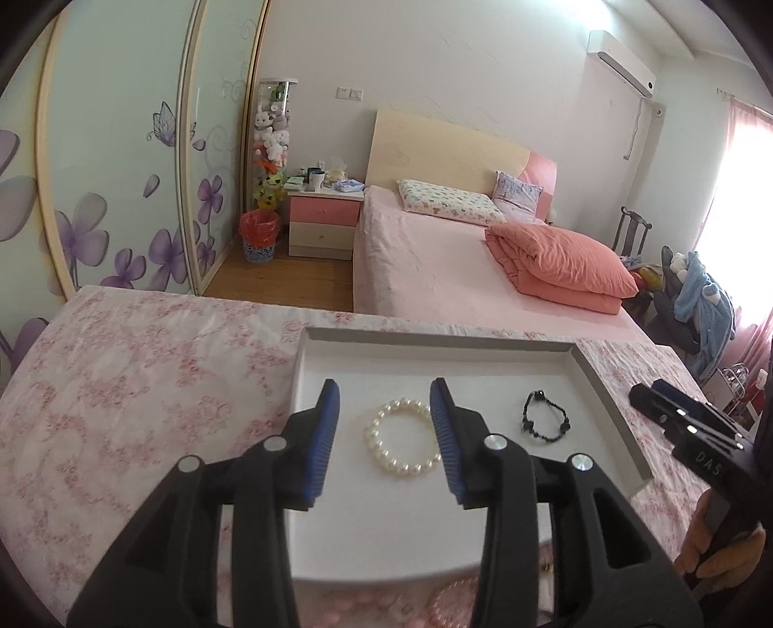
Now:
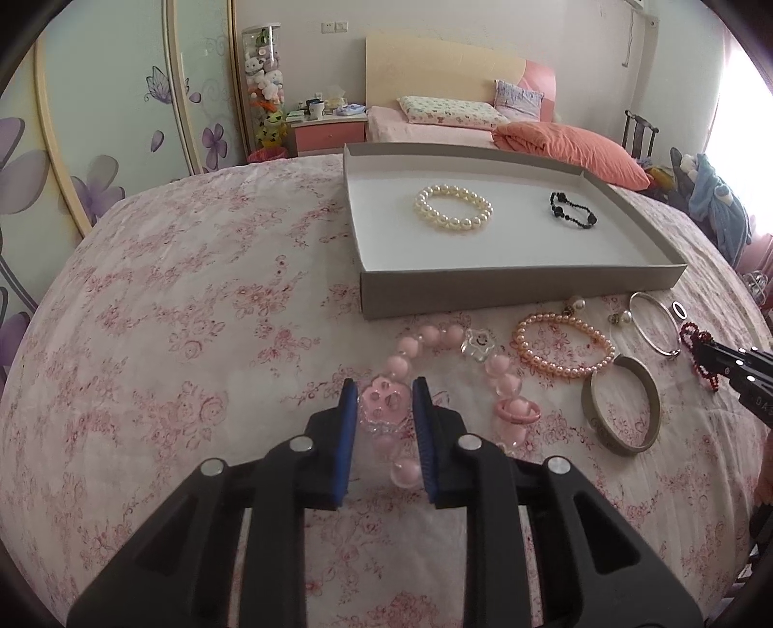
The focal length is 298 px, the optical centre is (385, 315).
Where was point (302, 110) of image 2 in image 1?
[302, 177]
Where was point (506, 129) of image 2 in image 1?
[499, 230]
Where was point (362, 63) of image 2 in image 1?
[369, 137]
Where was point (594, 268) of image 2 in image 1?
hidden
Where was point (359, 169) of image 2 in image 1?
[318, 357]
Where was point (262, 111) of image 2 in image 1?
[263, 171]
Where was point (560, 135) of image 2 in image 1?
[553, 243]
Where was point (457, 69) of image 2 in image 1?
[461, 156]
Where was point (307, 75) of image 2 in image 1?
[313, 141]
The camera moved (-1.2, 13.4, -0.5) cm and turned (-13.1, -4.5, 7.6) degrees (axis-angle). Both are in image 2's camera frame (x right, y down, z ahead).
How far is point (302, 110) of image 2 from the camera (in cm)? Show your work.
Match in image 1: (302, 177)
Lens distortion: too large to triangulate
Estimated depth ~ 156.9 cm
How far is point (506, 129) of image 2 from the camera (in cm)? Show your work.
Match in image 1: (499, 230)
Lens distortion: too large to triangulate
Estimated depth ~ 118.1 cm
